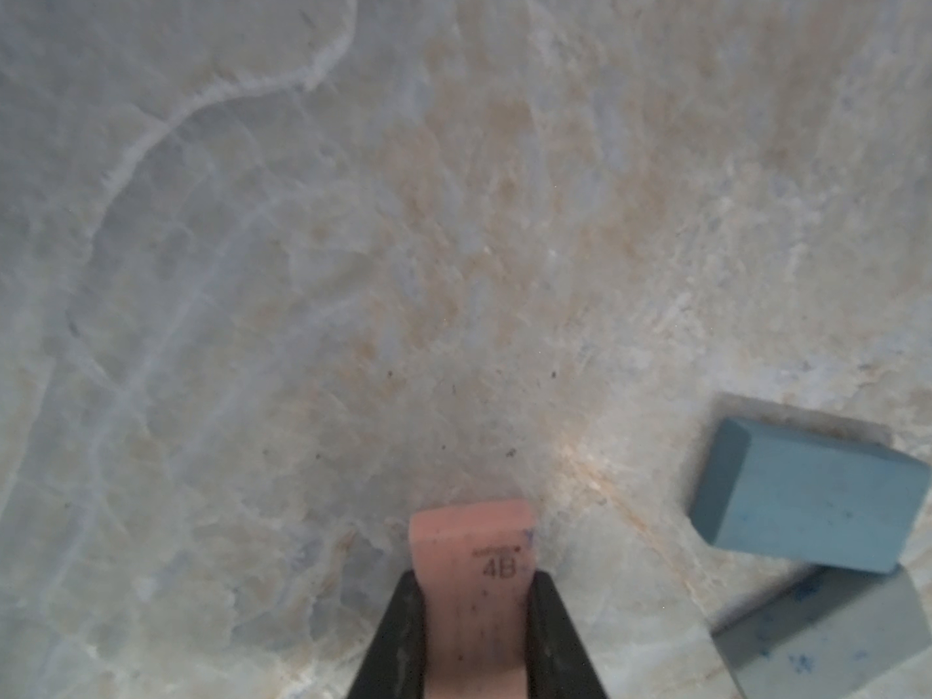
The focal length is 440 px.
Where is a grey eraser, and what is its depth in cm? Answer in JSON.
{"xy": [832, 648], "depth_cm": 10.1}
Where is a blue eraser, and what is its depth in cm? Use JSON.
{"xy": [812, 494], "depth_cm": 8.9}
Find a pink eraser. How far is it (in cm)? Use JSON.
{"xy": [471, 537], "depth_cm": 8.6}
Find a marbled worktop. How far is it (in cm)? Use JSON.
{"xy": [333, 212], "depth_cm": 7.7}
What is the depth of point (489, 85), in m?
0.075
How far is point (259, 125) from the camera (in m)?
0.073
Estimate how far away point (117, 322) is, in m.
0.078
